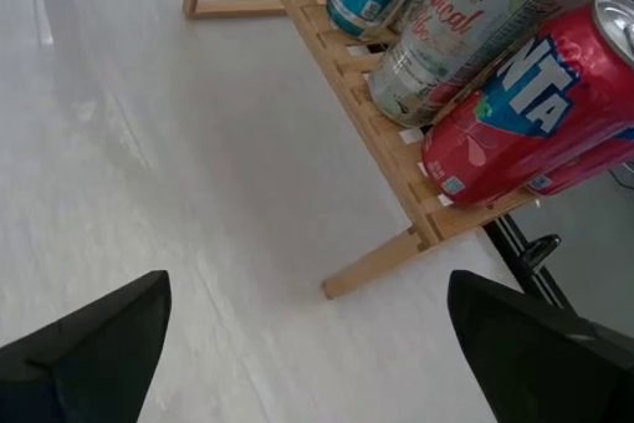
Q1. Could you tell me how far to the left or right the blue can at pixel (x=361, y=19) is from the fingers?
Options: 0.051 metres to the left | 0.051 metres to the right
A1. 0.051 metres to the right

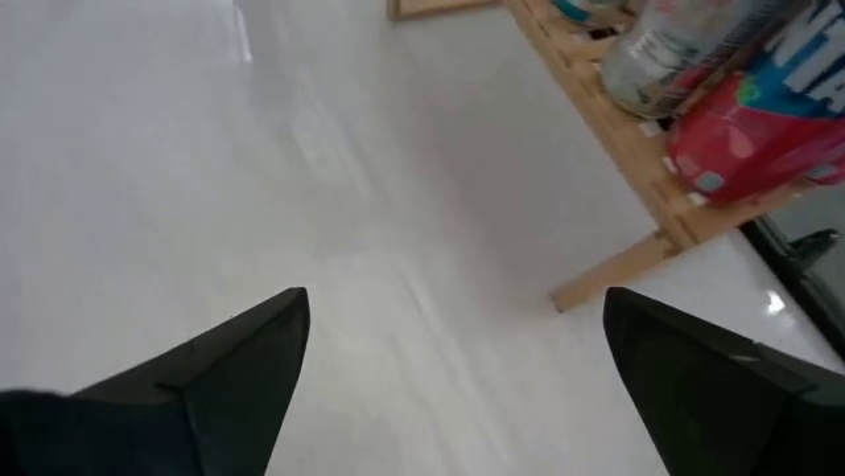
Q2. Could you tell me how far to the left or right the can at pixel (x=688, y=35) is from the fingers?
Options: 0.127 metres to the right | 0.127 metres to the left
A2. 0.127 metres to the right

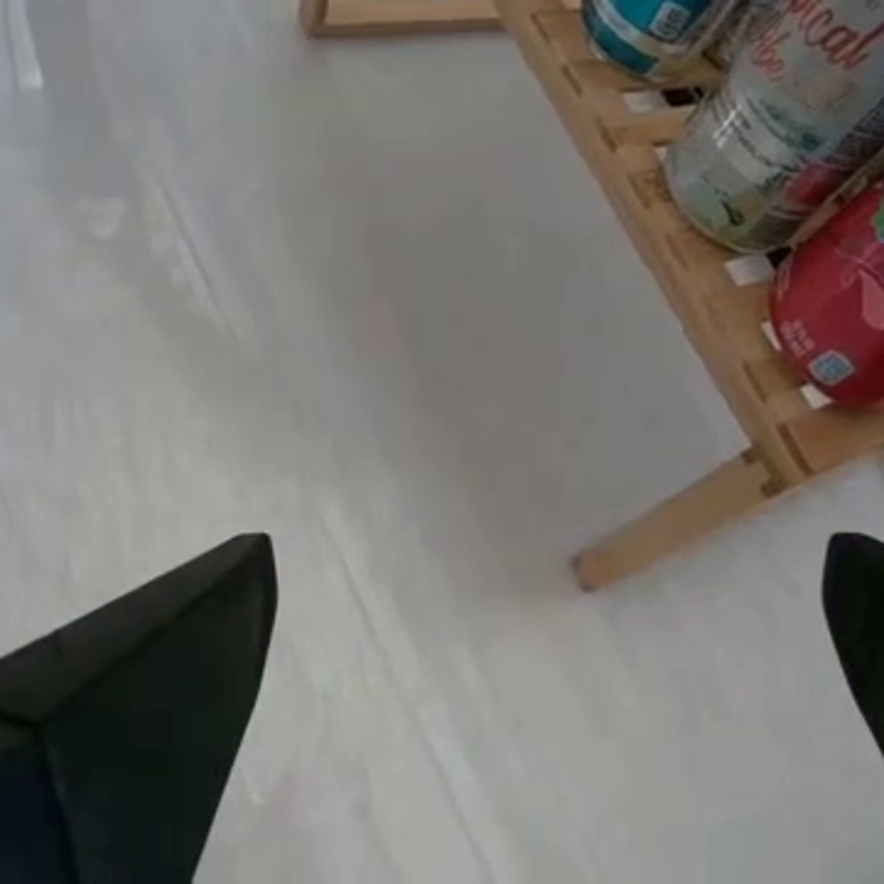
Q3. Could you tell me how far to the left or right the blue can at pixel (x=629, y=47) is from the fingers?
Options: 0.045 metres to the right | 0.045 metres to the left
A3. 0.045 metres to the right

